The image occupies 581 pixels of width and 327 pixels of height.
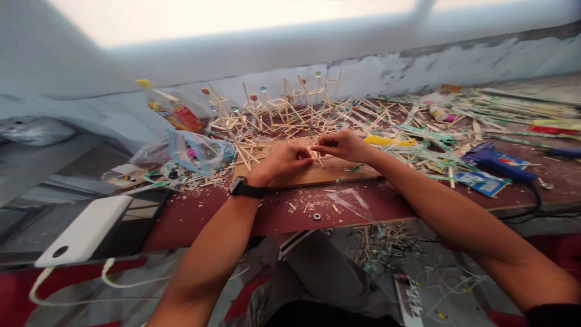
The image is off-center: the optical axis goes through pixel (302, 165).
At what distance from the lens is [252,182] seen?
0.791ft

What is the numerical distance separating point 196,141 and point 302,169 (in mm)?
269

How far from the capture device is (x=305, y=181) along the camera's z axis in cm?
31.3

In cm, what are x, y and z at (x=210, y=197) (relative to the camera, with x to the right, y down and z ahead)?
(-21.2, 9.8, 32.9)

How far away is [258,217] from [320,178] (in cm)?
16.6

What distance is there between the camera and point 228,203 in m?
0.23

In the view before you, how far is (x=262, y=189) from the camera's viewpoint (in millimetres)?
262

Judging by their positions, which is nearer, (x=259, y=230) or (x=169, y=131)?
(x=259, y=230)

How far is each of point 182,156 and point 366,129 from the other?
53.3 centimetres

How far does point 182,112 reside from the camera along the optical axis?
1.551ft

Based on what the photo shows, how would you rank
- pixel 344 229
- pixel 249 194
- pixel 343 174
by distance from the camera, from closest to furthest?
pixel 249 194 → pixel 343 174 → pixel 344 229

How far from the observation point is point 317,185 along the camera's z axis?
12.65 inches

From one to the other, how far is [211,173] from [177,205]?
11.3cm

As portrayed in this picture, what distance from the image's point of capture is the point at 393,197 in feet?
0.95

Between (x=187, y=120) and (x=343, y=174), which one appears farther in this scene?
(x=187, y=120)

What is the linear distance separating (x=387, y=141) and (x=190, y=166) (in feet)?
1.68

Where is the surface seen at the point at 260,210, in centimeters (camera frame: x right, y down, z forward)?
(-8.7, 12.5, 29.6)

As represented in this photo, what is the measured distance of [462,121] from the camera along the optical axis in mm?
460

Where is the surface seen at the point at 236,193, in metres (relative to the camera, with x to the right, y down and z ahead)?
(-0.109, 0.061, 0.237)

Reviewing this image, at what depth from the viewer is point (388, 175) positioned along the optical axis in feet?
0.87

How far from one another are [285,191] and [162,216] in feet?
0.91

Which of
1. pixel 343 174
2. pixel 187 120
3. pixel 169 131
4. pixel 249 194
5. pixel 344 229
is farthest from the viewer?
pixel 344 229
